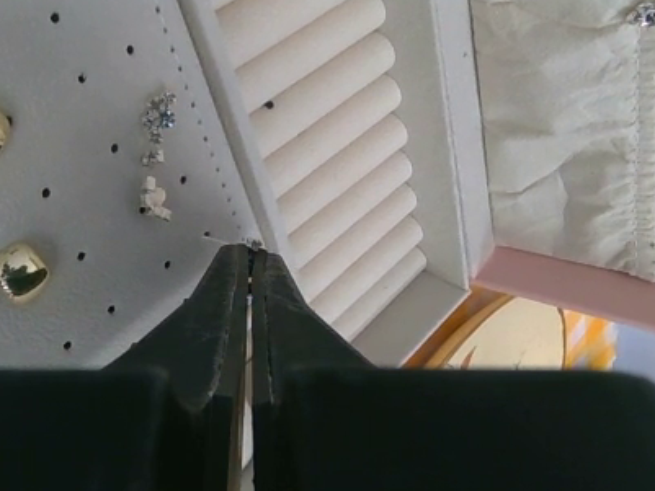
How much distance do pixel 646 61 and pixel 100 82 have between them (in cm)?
13.6

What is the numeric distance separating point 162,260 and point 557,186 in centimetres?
13.2

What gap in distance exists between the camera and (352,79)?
0.178 meters

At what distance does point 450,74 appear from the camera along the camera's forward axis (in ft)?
0.622

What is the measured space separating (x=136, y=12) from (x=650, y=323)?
17.8 centimetres

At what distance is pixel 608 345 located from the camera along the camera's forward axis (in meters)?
0.632

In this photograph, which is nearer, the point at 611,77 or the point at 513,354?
the point at 611,77

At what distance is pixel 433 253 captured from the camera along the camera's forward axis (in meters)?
0.230

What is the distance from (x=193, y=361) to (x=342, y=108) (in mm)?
113

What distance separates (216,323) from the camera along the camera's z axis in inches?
3.79

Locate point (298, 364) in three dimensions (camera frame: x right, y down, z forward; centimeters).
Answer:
(-0.4, 1.5, 8.3)

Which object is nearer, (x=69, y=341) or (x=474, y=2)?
(x=69, y=341)

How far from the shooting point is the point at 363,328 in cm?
22.3

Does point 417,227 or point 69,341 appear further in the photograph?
point 417,227

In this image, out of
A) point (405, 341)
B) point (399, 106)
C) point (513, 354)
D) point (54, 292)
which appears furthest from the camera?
point (513, 354)

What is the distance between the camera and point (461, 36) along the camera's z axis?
0.188 m

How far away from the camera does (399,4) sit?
0.173 meters

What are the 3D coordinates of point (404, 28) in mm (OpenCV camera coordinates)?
(21, -61, 177)

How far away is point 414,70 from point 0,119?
118mm

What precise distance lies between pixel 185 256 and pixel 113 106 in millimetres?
42

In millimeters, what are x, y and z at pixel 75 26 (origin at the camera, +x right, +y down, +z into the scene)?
(-46, -40, 109)

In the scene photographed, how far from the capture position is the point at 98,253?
5.11 inches

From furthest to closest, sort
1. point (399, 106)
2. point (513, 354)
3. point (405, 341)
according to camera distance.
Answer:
point (513, 354), point (405, 341), point (399, 106)
